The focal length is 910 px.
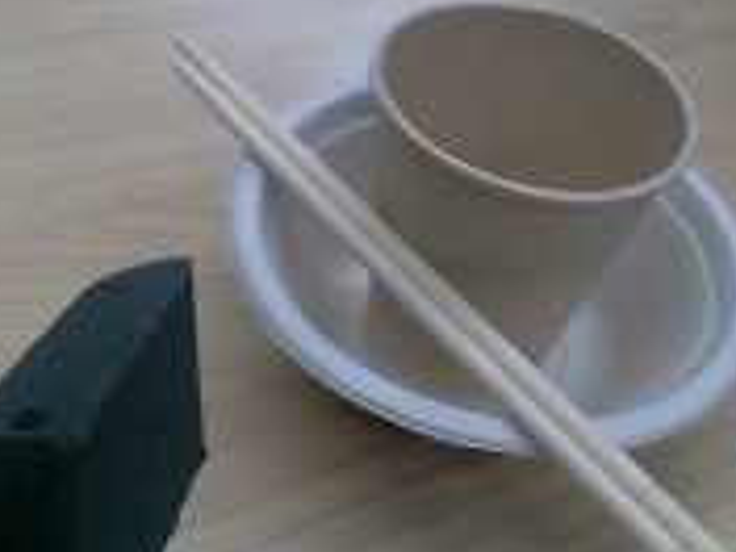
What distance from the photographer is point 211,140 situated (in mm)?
310

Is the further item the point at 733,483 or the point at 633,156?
the point at 733,483

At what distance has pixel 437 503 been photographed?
22.5cm

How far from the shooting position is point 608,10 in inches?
16.45

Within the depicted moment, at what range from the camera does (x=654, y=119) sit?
0.205m

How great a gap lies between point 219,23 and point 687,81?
0.647 feet

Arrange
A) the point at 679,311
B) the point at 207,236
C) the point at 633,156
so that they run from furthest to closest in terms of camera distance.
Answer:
1. the point at 207,236
2. the point at 679,311
3. the point at 633,156

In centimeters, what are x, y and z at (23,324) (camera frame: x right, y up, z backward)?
(-9.2, -1.3, -24.5)

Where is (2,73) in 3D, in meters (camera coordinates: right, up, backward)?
(-0.128, 0.071, -0.319)

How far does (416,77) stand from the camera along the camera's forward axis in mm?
218

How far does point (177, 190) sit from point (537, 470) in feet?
0.463

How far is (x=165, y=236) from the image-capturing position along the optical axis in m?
0.275

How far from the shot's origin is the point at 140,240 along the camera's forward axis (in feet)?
0.892

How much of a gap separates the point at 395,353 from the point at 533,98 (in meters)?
0.073

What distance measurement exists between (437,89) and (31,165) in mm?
139

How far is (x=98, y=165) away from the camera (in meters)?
0.293

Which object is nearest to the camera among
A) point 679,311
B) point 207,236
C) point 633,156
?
point 633,156

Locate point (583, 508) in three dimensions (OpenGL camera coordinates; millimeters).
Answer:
(55, -59, -230)

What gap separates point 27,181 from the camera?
283mm

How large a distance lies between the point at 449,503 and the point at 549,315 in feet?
0.178

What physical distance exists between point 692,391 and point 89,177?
0.625 feet

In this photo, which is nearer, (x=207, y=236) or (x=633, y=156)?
(x=633, y=156)
